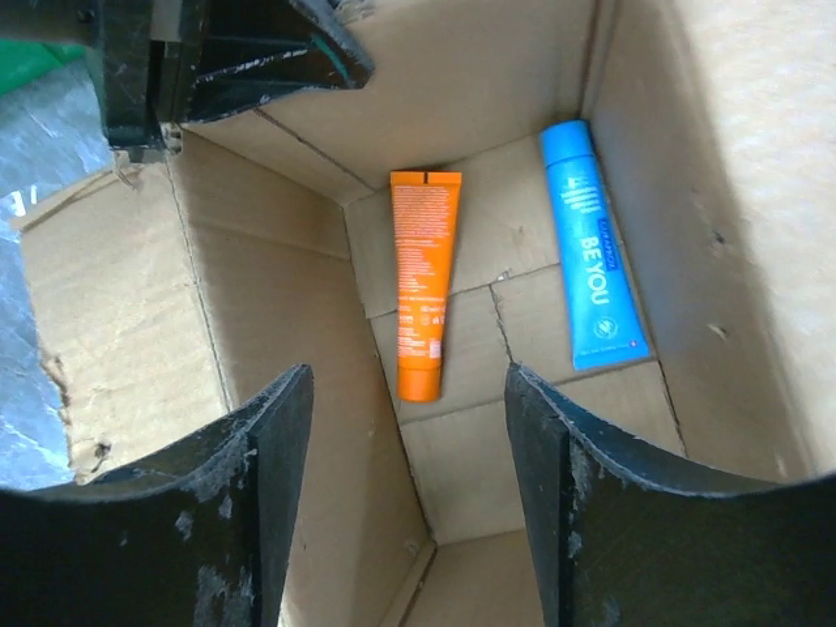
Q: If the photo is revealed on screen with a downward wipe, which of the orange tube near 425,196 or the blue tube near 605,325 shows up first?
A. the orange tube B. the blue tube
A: A. the orange tube
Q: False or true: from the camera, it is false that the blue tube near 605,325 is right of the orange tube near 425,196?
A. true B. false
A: B. false
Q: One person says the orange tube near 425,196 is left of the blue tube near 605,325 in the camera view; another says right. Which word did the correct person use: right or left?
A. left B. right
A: A. left
